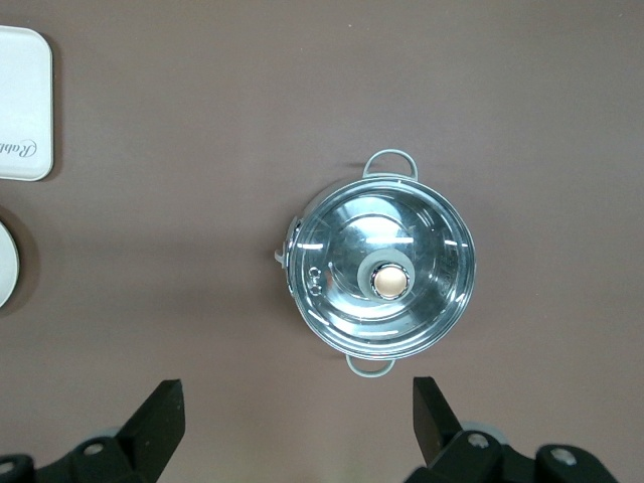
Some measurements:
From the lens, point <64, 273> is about 62.5 cm away.
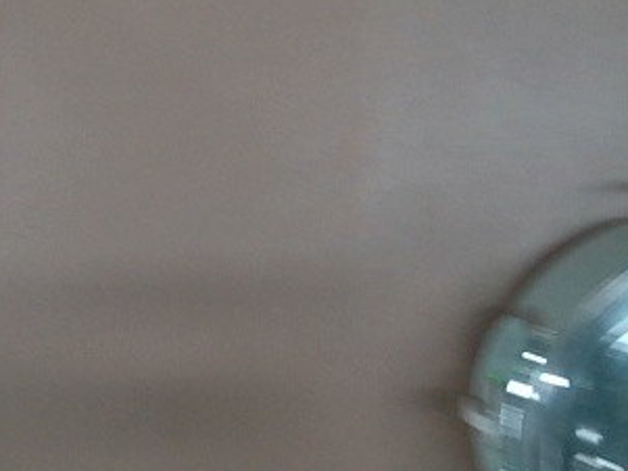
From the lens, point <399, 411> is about 56.1 cm away.
